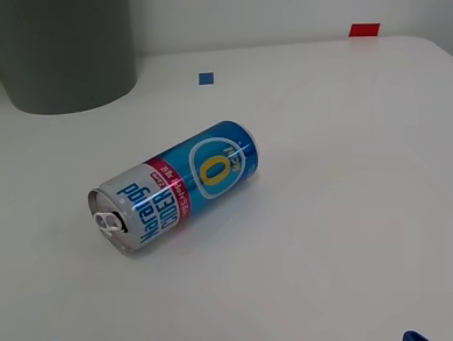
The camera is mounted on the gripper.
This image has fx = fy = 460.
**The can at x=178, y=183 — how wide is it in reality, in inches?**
From the image, the width of the can at x=178, y=183 is estimated at 2.0 in.

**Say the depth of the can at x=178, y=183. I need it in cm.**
Measured from the camera, the can at x=178, y=183 is 32.7 cm away.

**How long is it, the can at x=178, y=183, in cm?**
Based on the photo, the length of the can at x=178, y=183 is estimated at 13.6 cm.

